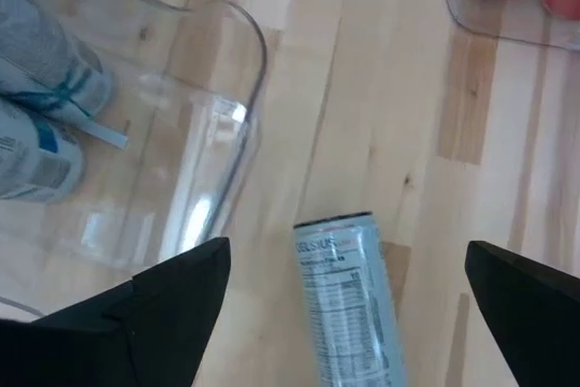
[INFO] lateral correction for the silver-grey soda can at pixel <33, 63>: 16.2 cm to the left
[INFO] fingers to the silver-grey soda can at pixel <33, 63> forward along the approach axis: 9.9 cm
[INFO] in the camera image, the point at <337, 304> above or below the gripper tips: below
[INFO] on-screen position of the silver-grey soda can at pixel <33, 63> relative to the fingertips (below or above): above
